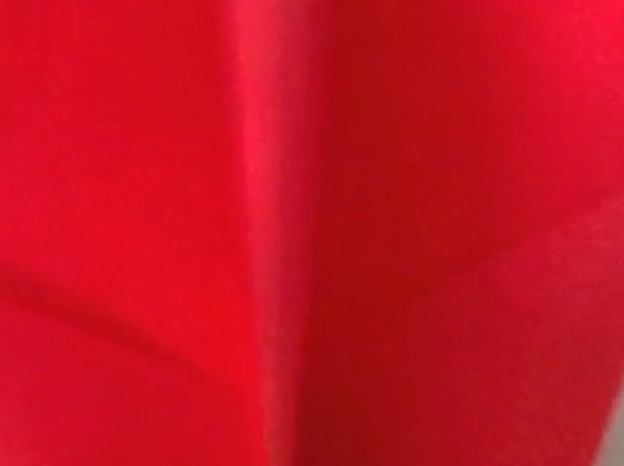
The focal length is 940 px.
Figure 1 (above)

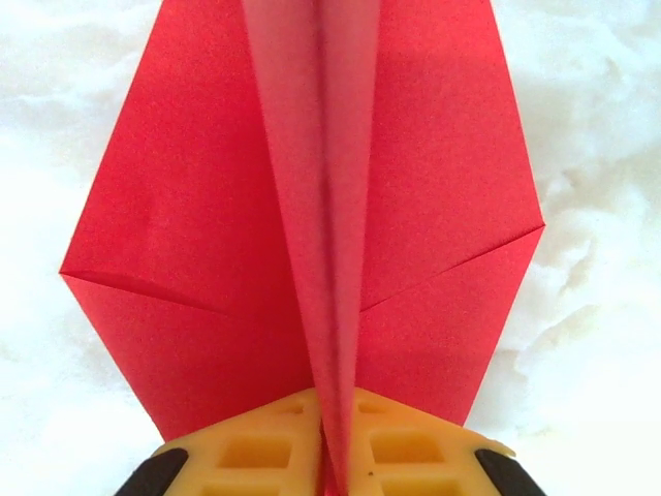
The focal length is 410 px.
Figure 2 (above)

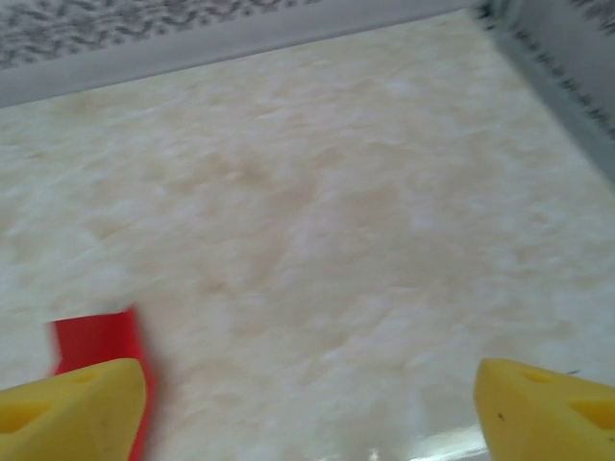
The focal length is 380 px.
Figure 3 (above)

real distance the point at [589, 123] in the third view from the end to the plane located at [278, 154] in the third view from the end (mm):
42
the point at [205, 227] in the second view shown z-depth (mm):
82
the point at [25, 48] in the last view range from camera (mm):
473
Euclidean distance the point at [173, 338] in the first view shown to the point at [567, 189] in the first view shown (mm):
58
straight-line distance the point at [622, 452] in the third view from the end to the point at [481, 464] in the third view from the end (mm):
18
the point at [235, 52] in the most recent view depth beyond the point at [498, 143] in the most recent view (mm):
128
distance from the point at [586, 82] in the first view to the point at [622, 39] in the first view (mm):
7
